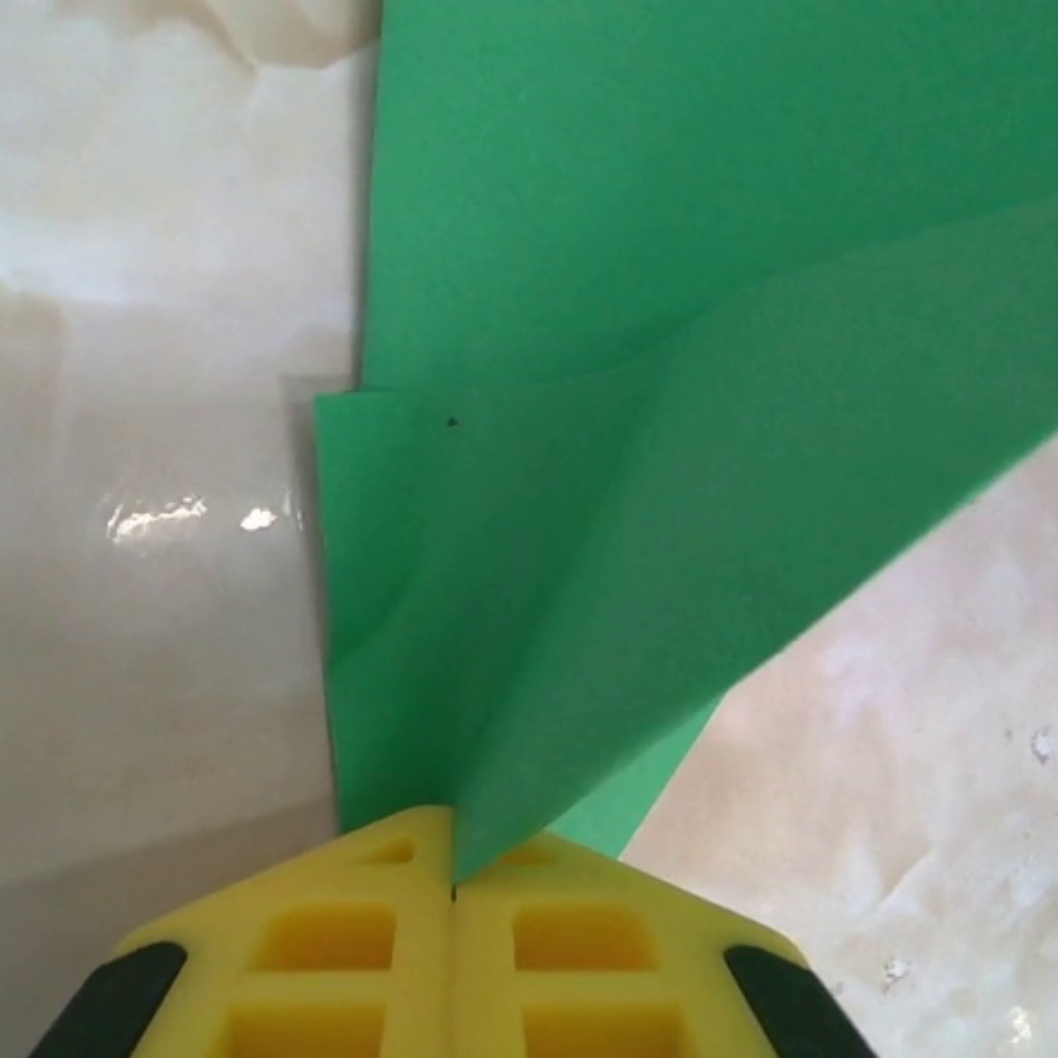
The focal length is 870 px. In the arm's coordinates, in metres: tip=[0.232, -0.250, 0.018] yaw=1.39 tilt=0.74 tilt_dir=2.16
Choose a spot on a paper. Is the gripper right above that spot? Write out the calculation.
Paper: at (635, 254)
Where the gripper would land: (425, 837)
Error right in the image ≈ 0.021 m
Error up in the image ≈ 0.068 m
Image right, in the arm's axes = (cos(yaw), sin(yaw)) = (cos(1.39), sin(1.39)) = (0.180, 0.984)
Image up, in the arm's axes = (-sin(yaw), cos(yaw)) = (-0.984, 0.180)
Move = error right * image right + error up * image up = 0.021 * (0.180, 0.984) + 0.068 * (-0.984, 0.180) = (-0.063, 0.033) m
New position = tip + move = (0.232, -0.250) + (-0.063, 0.033) = (0.169, -0.217) m
Distance to move = sqrt((-0.063)^2 + 0.033^2) = 0.071 m
Lined up (within 0.02 m)? 0.071 >= 0.02, so no
